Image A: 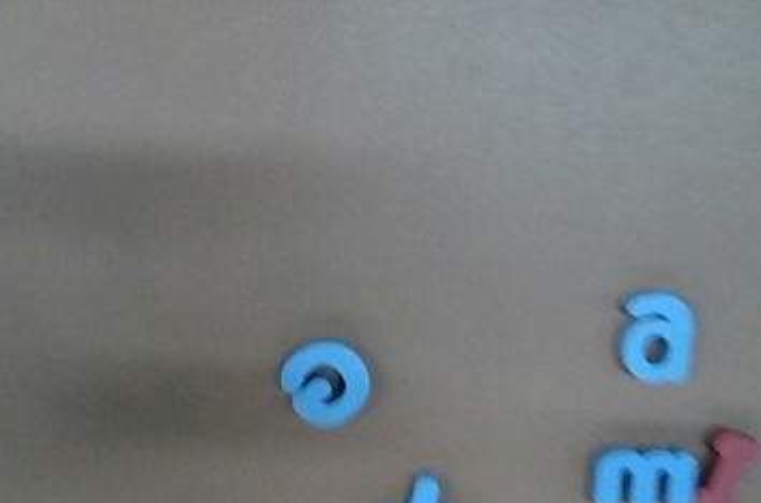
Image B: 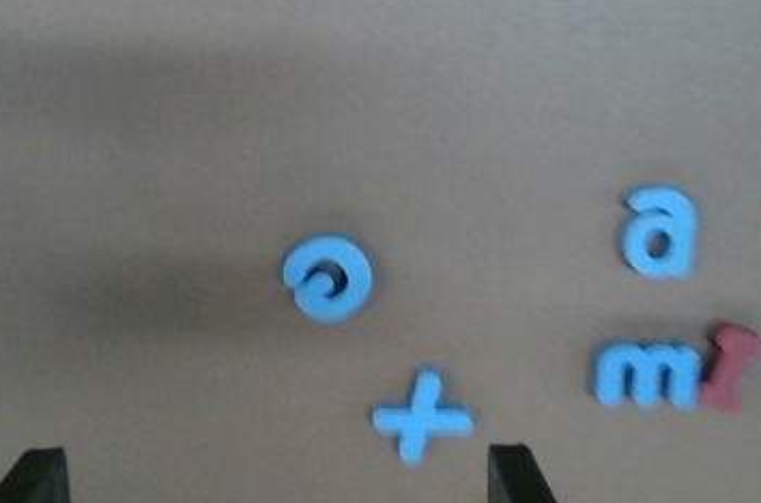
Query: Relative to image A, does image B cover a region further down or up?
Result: Down
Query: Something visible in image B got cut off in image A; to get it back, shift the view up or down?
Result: Down
